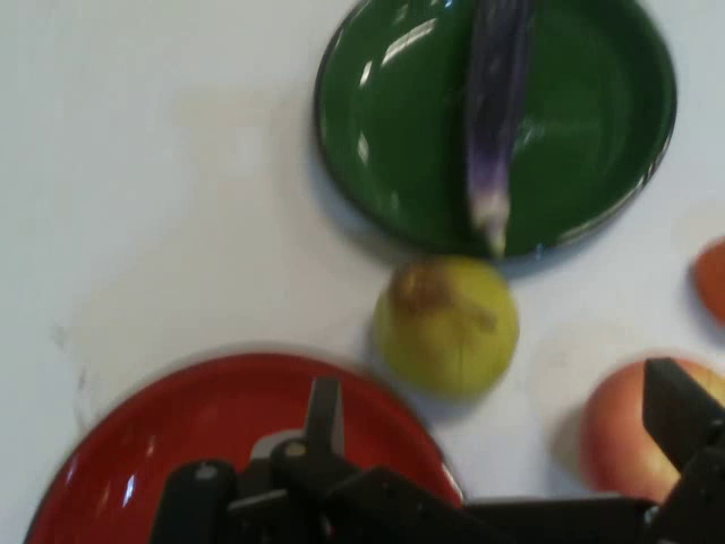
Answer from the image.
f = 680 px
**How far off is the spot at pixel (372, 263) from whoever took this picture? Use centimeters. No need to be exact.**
43

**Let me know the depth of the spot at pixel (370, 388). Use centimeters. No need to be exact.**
37

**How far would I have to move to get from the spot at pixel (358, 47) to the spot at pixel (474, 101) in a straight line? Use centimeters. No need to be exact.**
9

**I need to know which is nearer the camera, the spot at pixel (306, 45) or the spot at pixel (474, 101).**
spot at pixel (474, 101)

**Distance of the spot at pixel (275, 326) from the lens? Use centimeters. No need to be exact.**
42

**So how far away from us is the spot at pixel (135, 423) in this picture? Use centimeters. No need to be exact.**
39

